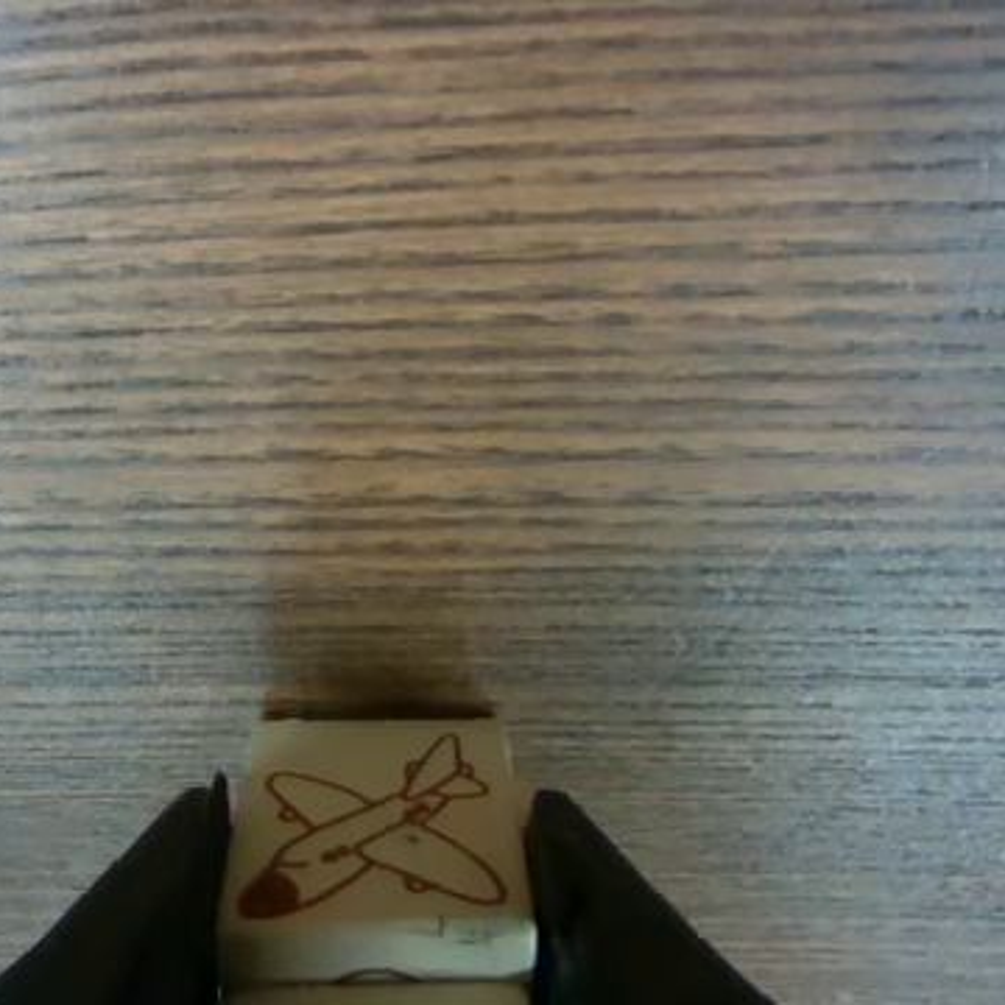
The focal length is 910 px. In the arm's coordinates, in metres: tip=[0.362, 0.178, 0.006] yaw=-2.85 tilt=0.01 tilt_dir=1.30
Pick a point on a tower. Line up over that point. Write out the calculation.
Tower: at (383, 855)
Spot straight below the gripper: (374, 832)
Error right in the picture ≈ 0.001 m
Error up in the picture ≈ 0.005 m, ignoring height (the point only appears below the landing spot because of the viewpoint)
Picture right, in the arm's axes = (cos(yaw), sin(yaw)) = (cos(-2.85), sin(-2.85)) = (-0.958, -0.287)
Picture up, in the arm's axes = (-sin(yaw), cos(yaw)) = (0.287, -0.958)
Move = error right × picture right + error up × picture up = 0.001 × (-0.958, -0.287) + 0.005 × (0.287, -0.958) = (0.000, -0.005) m
Goal = tip + move = (0.362, 0.178) + (0.000, -0.005) = (0.362, 0.173) m
Distance to move = √(0.000² + (-0.005)²) = 0.005 m
Lined up to begin with (within 0.02 m)? 0.005 < 0.02, so yes
